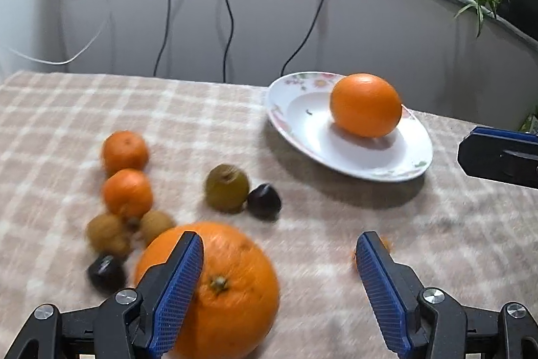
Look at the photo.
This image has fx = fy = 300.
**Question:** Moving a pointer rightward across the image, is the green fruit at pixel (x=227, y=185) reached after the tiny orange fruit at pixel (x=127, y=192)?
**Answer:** yes

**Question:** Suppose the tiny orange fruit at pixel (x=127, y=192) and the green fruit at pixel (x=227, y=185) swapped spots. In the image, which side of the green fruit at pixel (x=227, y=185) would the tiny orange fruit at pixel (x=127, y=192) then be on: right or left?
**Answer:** right

